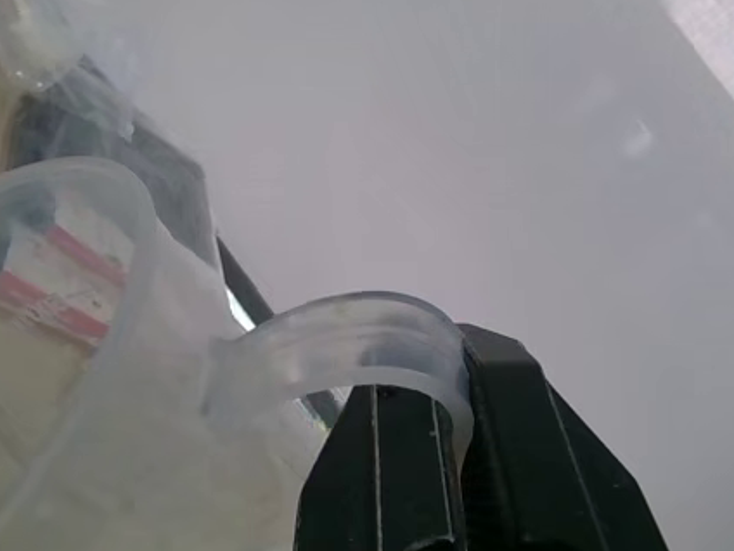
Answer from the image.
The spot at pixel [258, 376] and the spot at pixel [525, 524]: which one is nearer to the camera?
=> spot at pixel [525, 524]
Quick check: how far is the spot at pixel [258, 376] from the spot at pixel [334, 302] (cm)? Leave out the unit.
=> 1.4
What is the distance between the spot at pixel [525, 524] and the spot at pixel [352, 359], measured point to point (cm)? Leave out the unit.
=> 2.8
